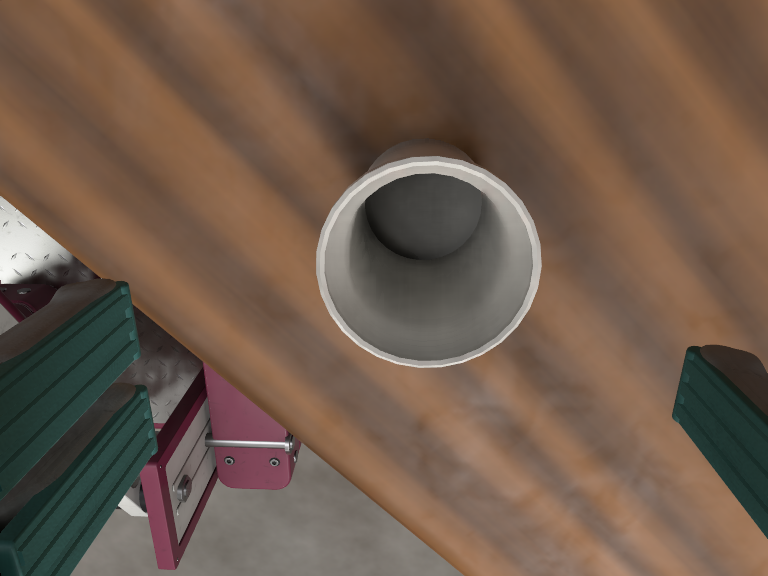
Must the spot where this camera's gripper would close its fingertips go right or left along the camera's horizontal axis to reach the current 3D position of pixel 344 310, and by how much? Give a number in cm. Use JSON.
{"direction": "left", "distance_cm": 1.9}

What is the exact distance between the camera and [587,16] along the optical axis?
0.811 feet

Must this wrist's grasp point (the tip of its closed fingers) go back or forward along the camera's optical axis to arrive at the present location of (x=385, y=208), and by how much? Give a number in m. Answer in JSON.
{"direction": "forward", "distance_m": 0.149}

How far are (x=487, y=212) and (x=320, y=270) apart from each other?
0.320ft

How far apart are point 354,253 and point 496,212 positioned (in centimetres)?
5.9

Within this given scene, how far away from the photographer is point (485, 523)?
0.355 meters

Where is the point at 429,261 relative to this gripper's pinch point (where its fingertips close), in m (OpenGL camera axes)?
(0.017, 0.033, -0.155)

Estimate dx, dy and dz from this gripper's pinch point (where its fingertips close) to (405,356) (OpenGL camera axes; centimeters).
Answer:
(0.3, -0.5, -7.9)

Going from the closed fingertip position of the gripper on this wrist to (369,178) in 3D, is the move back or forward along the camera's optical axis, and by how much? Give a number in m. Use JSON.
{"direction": "forward", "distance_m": 0.052}

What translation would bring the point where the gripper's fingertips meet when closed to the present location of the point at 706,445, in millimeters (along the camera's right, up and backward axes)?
(60, -12, 15)

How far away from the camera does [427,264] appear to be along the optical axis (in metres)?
0.283

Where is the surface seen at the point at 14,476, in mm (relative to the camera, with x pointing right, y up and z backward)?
(-58, -29, -90)

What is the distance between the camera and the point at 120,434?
0.122 metres

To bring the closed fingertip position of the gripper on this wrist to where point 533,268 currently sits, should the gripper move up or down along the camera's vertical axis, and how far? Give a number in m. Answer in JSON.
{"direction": "up", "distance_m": 0.026}

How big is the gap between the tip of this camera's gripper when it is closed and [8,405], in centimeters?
7.6

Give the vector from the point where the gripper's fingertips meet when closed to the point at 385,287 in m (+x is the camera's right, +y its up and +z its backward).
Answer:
(-0.005, 0.020, -0.114)

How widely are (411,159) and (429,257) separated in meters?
0.111

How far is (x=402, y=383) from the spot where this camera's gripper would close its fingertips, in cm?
19.2

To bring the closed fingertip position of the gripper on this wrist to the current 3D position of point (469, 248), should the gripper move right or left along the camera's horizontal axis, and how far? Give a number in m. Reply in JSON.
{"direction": "right", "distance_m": 0.035}

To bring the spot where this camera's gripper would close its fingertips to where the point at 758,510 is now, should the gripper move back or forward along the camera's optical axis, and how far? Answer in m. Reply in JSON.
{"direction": "back", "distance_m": 0.032}
